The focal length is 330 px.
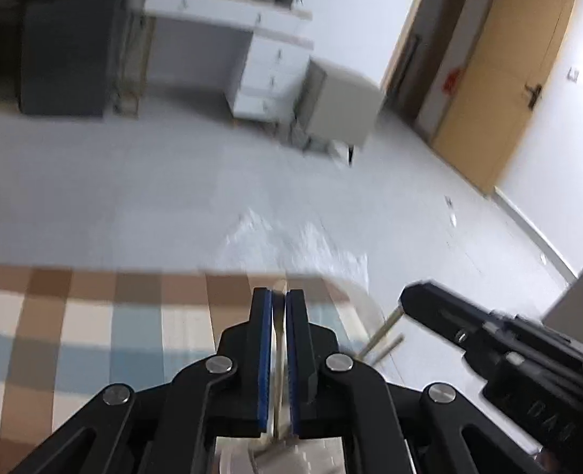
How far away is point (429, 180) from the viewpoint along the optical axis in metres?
2.160

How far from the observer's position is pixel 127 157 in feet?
4.059

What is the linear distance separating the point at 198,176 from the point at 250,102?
0.624 meters

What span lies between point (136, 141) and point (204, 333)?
4.118ft

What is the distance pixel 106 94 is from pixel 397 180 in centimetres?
170.9

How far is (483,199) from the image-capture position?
2331mm

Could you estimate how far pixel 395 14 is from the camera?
1891mm

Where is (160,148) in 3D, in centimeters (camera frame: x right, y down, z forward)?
(-58.8, -39.2, 136.6)

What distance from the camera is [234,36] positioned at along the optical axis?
1.789 m

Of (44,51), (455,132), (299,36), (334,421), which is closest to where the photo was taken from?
(334,421)

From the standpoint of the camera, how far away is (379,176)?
1893 millimetres

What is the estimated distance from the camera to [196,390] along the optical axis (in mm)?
71

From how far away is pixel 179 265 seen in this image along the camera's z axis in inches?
36.11

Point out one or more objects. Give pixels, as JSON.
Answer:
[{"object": "thin wooden utensil handle", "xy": [278, 368]}]

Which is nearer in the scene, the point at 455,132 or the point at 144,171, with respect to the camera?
the point at 144,171

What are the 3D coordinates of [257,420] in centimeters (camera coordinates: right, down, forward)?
(-0.7, 4.2, 6.7)

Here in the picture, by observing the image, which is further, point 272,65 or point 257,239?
point 272,65

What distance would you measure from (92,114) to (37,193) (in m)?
0.674
